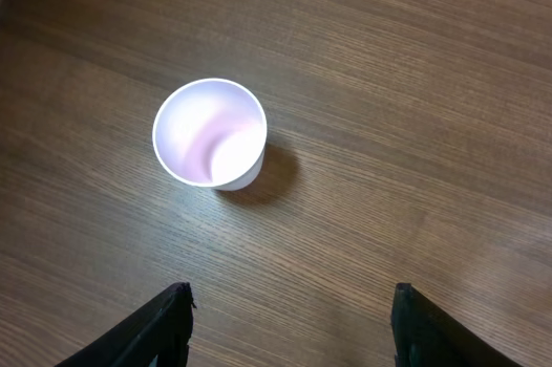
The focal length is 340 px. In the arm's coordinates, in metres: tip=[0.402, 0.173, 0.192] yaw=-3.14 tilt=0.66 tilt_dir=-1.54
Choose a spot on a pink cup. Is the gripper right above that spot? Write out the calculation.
Pink cup: pixel (208, 134)
Going straight down, the gripper lands at: (297, 266)
Gap right in the picture ≈ -0.080 m
Gap up in the picture ≈ 0.113 m
Picture right, in the arm's axes = (cos(yaw), sin(yaw)) = (cos(-3.14), sin(-3.14)) = (-1.000, -0.002)
Picture up, in the arm's axes = (-sin(yaw), cos(yaw)) = (0.002, -1.000)
Move = gap right × picture right + gap up × picture up = -0.080 × (-1.000, -0.002) + 0.113 × (0.002, -1.000) = (0.080, -0.113) m
New position = tip + move = (0.402, 0.173) + (0.080, -0.113) = (0.482, 0.060) m
Length of the move = √(0.080² + (-0.113)²) = 0.138 m
Lined up (within 0.02 m)? 0.138 ≥ 0.02, so no
